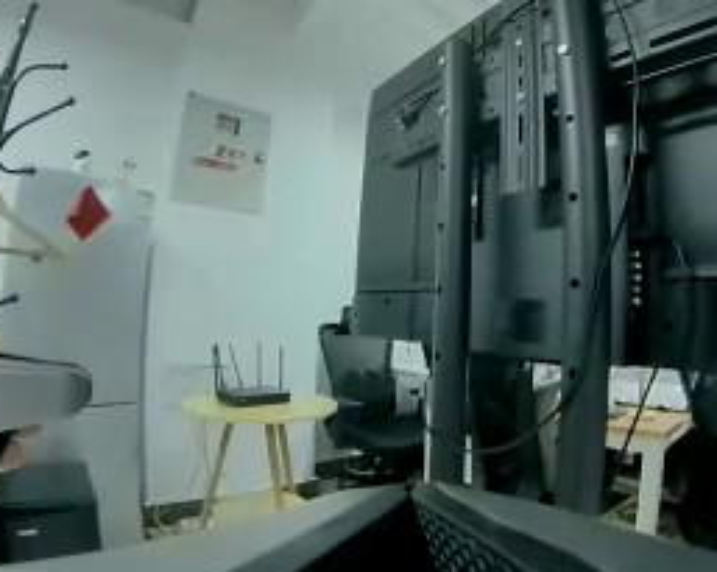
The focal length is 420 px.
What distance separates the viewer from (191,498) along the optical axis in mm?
1893

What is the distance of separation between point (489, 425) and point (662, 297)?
3.123 ft

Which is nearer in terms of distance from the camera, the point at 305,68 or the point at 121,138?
the point at 121,138

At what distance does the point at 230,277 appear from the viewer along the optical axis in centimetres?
207.1

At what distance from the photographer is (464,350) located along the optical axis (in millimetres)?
543

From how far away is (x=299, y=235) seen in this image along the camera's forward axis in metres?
2.29

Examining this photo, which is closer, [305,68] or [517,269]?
[517,269]

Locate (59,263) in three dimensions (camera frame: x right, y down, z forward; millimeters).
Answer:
(-1056, -78, 1348)

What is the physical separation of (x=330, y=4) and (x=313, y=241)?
4.253 feet

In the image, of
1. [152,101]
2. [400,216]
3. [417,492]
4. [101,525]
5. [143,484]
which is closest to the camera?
[417,492]

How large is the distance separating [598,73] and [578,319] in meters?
0.28

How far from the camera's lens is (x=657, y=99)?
420 millimetres

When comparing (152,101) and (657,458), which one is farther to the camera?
(152,101)

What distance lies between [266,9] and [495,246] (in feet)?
7.73

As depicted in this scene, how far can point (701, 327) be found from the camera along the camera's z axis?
1.156 ft

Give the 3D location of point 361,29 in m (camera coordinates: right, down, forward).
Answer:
(-0.011, -1.642, 2.453)

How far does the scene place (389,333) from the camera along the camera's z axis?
84.6 cm

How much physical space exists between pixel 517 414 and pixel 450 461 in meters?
0.73

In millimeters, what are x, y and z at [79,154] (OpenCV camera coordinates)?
(-1104, -508, 1487)

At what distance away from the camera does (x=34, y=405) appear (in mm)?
165

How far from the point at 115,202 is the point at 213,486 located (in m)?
1.15

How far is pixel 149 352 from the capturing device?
184.6cm

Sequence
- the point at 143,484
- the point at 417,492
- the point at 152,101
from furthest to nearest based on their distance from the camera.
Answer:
the point at 152,101, the point at 143,484, the point at 417,492
